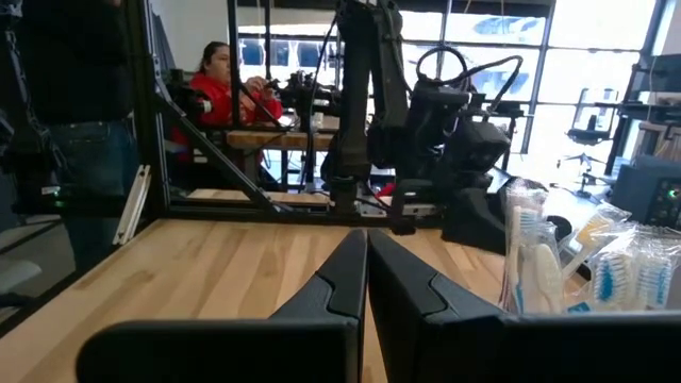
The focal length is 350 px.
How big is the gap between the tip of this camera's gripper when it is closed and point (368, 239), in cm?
1.3

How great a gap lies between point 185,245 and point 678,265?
584 millimetres

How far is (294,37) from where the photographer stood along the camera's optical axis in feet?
12.464

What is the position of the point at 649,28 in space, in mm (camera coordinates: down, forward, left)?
(-1649, 3531, -3207)

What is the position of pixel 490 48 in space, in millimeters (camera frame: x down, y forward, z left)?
(-1613, 3959, -1744)

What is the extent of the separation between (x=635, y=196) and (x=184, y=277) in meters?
3.443

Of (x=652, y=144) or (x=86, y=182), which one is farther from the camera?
(x=652, y=144)

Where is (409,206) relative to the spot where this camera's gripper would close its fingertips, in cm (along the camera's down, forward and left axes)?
(0.2, 27.7, -6.8)

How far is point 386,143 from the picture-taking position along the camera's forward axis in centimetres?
45.0

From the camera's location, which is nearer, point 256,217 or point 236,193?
point 256,217

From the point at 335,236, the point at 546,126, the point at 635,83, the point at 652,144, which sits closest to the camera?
the point at 335,236

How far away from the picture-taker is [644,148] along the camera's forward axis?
315.9 centimetres

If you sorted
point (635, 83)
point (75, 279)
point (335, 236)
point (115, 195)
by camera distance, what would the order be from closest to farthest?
point (75, 279) → point (335, 236) → point (115, 195) → point (635, 83)

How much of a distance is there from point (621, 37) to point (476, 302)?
16.158ft

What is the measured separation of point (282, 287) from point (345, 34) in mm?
385

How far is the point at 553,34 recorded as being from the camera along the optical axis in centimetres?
381.0

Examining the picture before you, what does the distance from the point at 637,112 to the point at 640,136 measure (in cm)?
25.0

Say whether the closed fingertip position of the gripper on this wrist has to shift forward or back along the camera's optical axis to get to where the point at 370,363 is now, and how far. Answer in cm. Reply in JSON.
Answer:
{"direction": "forward", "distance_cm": 23.5}

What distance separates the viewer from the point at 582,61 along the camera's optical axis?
380.8 cm

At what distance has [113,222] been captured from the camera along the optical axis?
65.1 centimetres

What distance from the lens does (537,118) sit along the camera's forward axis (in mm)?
4081

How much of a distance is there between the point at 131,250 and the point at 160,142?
0.200 meters

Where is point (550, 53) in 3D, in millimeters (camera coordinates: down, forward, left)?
(-1525, 3880, -2403)

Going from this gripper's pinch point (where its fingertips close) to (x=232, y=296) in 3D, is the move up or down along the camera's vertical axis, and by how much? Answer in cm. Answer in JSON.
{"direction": "down", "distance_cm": 12.0}

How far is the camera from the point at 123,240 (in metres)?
0.565

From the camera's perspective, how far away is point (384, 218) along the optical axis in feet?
2.195
